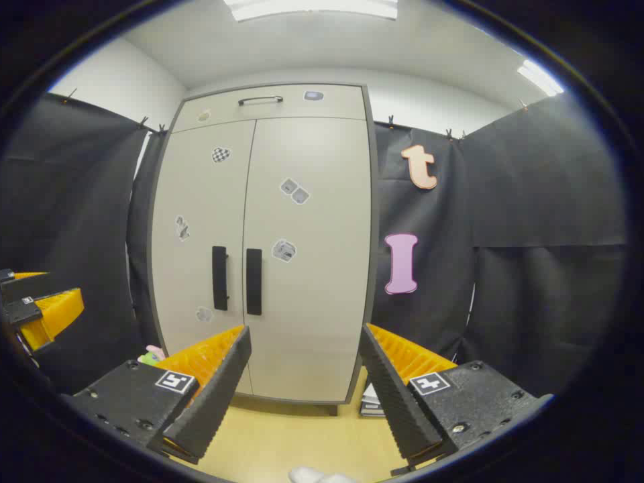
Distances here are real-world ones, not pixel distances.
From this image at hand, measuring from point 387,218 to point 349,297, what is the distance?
0.67 m

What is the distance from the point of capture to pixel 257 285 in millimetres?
396

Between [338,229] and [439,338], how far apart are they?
41.87 inches

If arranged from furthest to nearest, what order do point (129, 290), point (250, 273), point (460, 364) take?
point (460, 364)
point (129, 290)
point (250, 273)

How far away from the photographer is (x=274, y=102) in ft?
1.38

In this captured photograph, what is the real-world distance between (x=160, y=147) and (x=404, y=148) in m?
1.30

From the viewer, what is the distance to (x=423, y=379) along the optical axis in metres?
0.07

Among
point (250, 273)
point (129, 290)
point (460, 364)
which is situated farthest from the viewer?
point (460, 364)

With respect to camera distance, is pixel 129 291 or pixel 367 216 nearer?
pixel 367 216

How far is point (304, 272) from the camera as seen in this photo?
412 millimetres

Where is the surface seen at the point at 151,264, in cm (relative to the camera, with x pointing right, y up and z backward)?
(-41.6, -6.2, -40.7)

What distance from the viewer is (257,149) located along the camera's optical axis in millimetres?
413

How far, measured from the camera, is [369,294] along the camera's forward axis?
0.41 meters

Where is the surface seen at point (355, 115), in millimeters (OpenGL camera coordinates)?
(86, 336, -422)

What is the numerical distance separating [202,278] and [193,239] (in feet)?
0.32

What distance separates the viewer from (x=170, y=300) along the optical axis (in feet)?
1.36

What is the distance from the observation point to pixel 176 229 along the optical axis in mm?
409

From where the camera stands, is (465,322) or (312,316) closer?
(312,316)

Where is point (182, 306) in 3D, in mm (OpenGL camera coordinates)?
(-332, -176, -415)

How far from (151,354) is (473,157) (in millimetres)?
1861

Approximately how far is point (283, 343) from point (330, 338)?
0.339 ft

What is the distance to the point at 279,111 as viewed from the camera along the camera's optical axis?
1.381 feet
